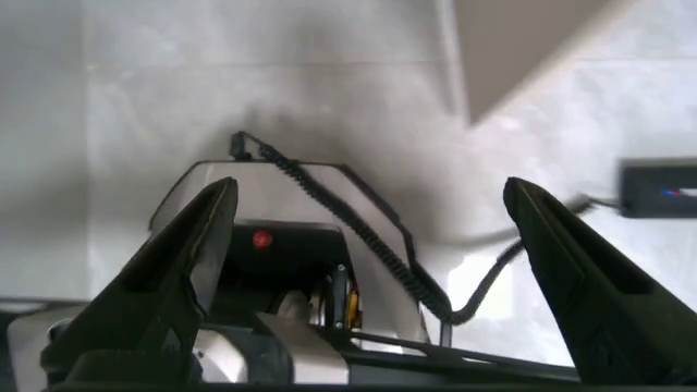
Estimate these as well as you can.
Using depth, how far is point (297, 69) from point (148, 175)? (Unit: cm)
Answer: about 45.3 centimeters
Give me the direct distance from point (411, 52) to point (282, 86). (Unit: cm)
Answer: about 29.0 centimeters
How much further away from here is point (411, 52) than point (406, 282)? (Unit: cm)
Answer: about 22.5 centimeters
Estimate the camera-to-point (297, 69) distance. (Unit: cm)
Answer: about 78.6 centimeters
